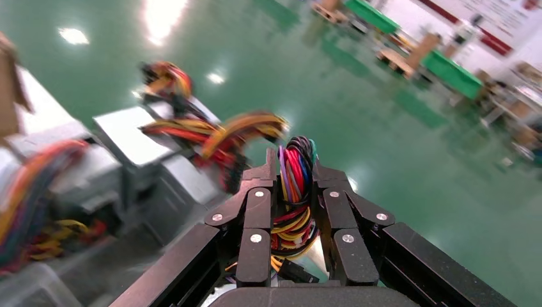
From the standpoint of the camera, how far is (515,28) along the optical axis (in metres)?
5.015

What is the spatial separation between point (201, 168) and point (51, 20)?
248.8cm

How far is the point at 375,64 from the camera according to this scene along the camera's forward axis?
5042mm

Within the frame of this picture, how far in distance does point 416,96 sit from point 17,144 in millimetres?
5280

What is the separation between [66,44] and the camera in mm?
1943

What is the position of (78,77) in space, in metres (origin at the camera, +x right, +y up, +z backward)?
(-1.264, 0.514, -1.799)

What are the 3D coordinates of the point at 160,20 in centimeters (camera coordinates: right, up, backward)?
(-111.3, 134.8, -274.6)

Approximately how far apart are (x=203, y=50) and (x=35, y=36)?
1.301 metres

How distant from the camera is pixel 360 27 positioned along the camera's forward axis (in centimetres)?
570.2

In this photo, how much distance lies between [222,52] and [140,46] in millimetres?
833

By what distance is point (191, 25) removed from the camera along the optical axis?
2.967m

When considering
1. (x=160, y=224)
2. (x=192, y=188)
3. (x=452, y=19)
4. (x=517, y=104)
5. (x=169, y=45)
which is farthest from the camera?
(x=452, y=19)

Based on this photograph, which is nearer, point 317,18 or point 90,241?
point 90,241

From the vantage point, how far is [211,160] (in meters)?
0.366

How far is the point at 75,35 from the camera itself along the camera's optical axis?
204.7 centimetres

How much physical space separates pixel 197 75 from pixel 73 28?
0.947 meters

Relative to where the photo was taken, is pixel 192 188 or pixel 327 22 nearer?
pixel 192 188

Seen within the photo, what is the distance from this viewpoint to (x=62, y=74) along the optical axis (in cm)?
175.2

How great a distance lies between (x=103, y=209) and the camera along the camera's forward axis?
0.325 meters

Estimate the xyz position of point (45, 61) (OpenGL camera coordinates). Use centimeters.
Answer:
(-144.8, 60.3, -175.4)

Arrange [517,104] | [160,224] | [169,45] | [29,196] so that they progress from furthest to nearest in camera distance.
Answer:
[517,104]
[169,45]
[160,224]
[29,196]

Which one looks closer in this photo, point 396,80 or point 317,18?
point 396,80

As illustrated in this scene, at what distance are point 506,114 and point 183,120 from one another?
241.98 inches
